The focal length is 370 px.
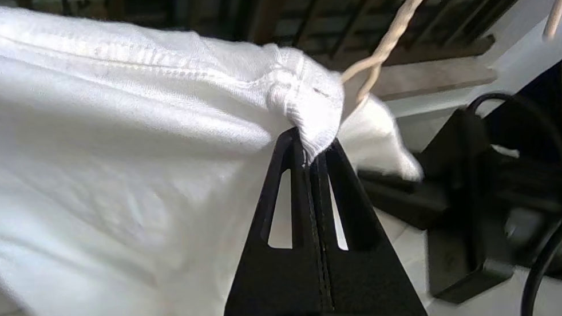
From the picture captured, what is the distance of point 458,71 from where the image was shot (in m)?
1.196

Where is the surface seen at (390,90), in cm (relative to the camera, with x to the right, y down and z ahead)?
(31.3, -19.3, 106.8)

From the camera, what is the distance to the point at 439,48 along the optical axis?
1145 mm

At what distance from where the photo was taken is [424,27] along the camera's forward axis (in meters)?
1.039

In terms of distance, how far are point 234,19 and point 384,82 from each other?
49.6cm

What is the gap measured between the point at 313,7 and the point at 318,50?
0.175m

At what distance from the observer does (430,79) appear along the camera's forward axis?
1.139 metres

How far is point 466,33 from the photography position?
1.151 meters

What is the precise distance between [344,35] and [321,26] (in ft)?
0.220

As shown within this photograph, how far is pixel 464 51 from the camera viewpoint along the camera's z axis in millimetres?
1199

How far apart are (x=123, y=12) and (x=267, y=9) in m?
0.283

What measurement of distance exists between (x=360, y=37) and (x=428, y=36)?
9.80 inches

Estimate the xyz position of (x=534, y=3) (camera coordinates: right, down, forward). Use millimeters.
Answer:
(732, -447, 1070)

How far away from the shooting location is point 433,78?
1.145 metres

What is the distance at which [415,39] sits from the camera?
3.526 feet

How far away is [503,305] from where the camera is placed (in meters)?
1.175

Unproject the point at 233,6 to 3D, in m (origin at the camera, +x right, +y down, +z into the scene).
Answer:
(-0.101, -0.316, 0.765)
